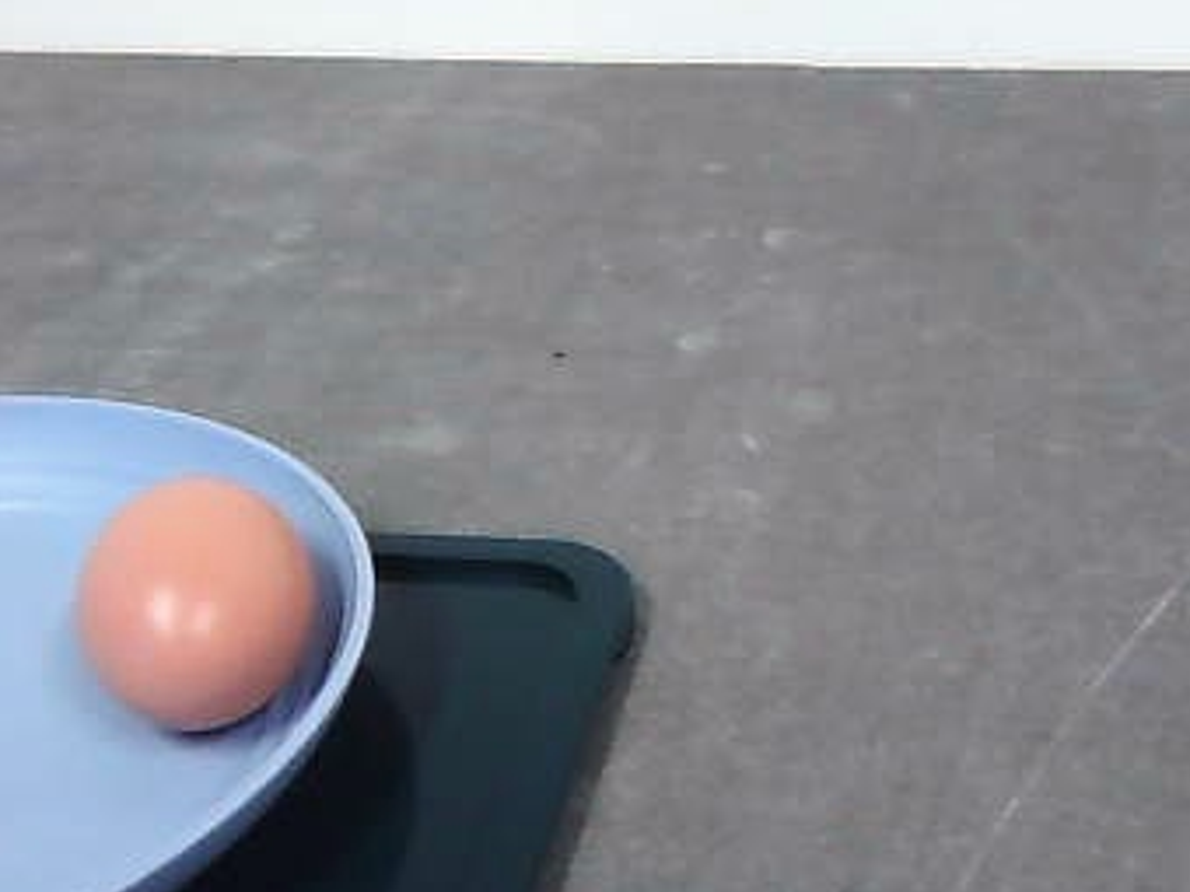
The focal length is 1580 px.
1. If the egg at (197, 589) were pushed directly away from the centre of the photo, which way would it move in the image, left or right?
left
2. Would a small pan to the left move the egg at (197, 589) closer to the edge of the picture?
no
